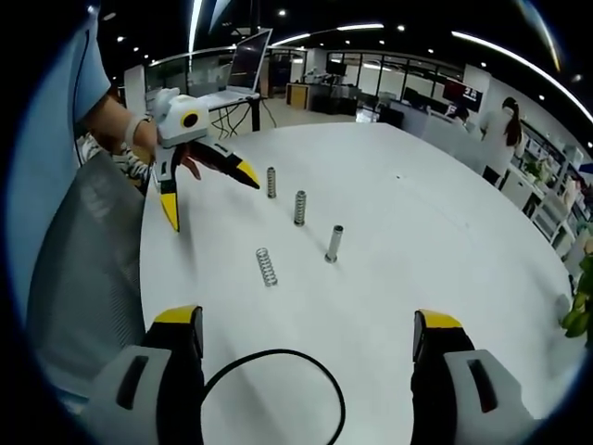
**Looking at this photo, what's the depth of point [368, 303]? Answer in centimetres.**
around 21.8 centimeters

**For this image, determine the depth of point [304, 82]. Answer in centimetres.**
around 425.8 centimeters

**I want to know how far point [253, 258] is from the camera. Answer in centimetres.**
around 25.8 centimeters

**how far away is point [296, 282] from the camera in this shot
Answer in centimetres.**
around 23.7 centimeters

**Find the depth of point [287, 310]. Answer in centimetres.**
around 20.9 centimeters

